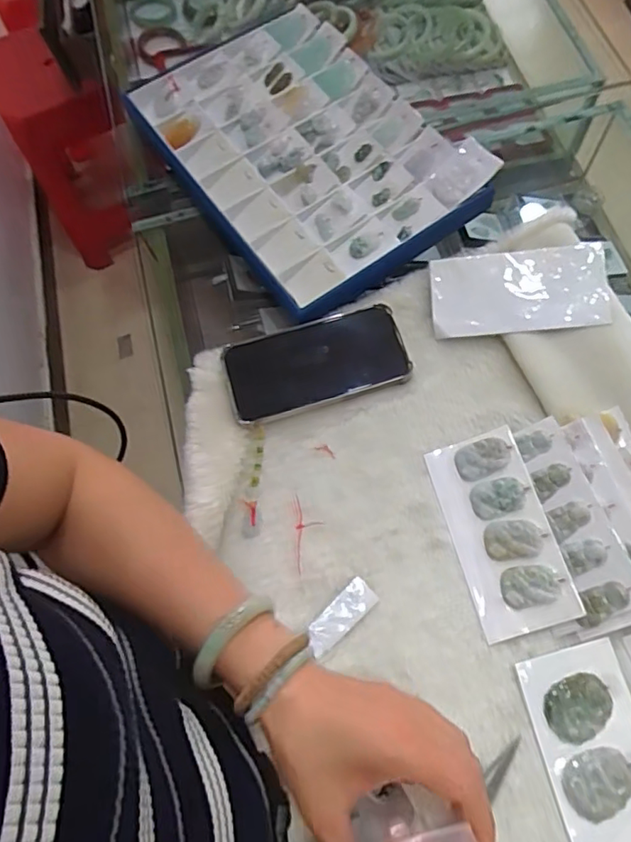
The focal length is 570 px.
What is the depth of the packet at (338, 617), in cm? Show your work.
Edges: (369, 586), (311, 647)
Actual size parallel to the image plane ~ 6.6 cm
Apparent size = sqrt((369 - 311)**2 + (647 - 586)**2) = 84 px
Distance = focal length * actual size / apparent size = 570 * 6.6 / 84 = 44.8 cm
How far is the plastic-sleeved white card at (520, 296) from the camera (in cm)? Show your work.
Edges: (431, 302), (608, 282)
Actual size parallel to the image plane ~ 16.6 cm
Apparent size = sqrt((608 - 431)**2 + (302 - 282)**2) = 178 px
Distance = focal length * actual size / apparent size = 570 * 16.6 / 178 = 53.2 cm
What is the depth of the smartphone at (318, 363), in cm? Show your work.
Edges: (228, 387), (402, 338)
Actual size parallel to the image plane ~ 16.3 cm
Apparent size = sqrt((402 - 228)**2 + (387 - 338)**2) = 181 px
Distance = focal length * actual size / apparent size = 570 * 16.3 / 181 = 51.3 cm
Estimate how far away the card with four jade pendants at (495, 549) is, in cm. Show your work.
Edges: (471, 440), (537, 632)
Actual size parallel to the image plane ~ 16.6 cm
Apparent size = sqrt((537 - 471)**2 + (632 - 440)**2) = 203 px
Distance = focal length * actual size / apparent size = 570 * 16.6 / 203 = 46.6 cm
